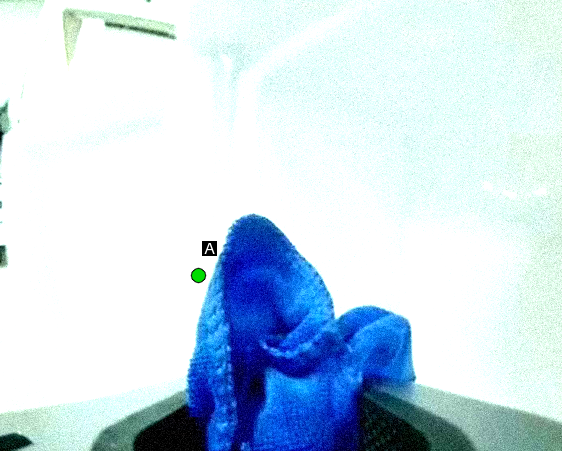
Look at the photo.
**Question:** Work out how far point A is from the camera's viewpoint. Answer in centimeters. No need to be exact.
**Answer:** It's roughly 15 centimetres from the lens.

